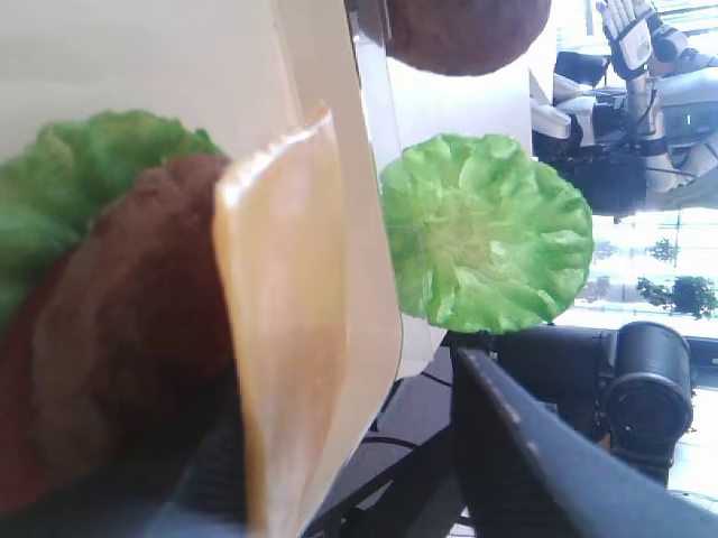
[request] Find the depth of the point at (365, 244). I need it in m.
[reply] around 0.248 metres
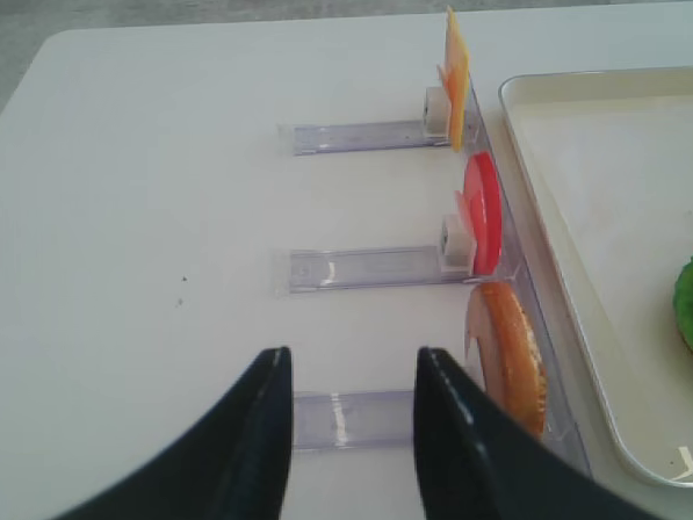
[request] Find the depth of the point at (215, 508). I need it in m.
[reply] around 0.064 metres
